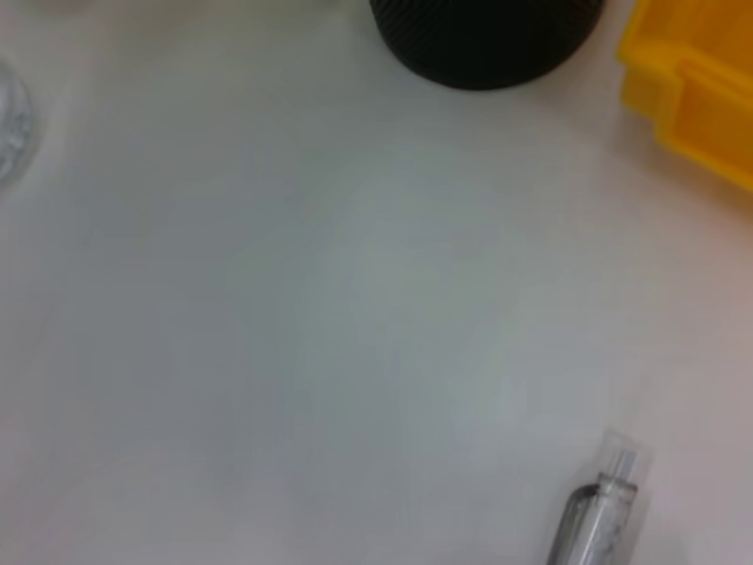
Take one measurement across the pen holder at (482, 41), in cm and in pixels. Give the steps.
Real size ≈ 6.2 cm
Edges: (386, 45), (580, 45)
Apparent size = 580 - 386 = 194 px
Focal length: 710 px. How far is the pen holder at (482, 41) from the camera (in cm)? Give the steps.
Distance = focal length * real size / apparent size = 710 * 6.2 / 194 = 22.7 cm
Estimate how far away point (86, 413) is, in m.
0.236
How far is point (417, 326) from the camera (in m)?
0.222
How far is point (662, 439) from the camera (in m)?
0.201
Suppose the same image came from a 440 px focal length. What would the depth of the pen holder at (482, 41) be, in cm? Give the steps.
Distance = focal length * real size / apparent size = 440 * 6.2 / 194 = 14.1 cm
